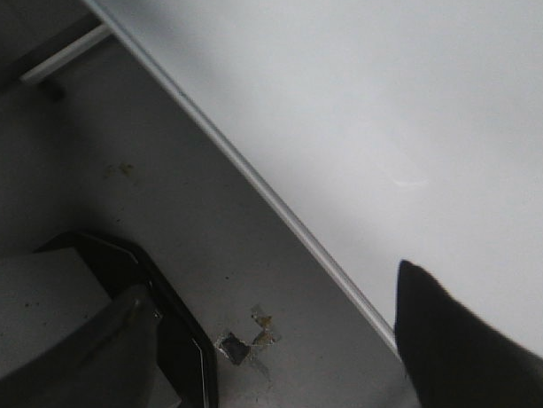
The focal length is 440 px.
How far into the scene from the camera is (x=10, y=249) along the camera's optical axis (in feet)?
3.445

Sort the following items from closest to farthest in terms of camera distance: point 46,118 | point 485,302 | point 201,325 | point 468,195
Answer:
point 468,195
point 485,302
point 201,325
point 46,118

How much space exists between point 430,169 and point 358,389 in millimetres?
831

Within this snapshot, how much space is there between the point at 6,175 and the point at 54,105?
220mm

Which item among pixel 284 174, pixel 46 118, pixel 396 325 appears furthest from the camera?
pixel 46 118

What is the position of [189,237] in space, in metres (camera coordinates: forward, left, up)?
(1.092, 0.206, -0.083)

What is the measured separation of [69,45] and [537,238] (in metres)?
1.226

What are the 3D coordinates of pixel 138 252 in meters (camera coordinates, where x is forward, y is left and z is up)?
(1.046, 0.317, -0.115)

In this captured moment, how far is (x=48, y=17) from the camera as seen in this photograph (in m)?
1.071

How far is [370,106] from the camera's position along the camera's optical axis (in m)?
0.334

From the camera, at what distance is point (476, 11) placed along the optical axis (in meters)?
0.264

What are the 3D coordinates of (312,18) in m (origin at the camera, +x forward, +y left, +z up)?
(0.335, -0.031, 0.143)

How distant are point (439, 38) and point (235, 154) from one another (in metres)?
0.229

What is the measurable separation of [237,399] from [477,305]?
0.789 metres

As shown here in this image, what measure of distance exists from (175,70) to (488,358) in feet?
1.450

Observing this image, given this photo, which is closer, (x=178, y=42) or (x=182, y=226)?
(x=178, y=42)

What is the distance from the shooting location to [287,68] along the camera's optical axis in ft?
1.211

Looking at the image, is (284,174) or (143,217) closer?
(284,174)

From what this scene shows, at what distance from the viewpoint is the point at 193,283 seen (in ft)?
3.491

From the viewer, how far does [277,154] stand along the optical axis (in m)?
0.417

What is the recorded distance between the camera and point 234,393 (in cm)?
100.6

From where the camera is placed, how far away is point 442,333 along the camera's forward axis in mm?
89

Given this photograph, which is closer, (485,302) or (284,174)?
(485,302)
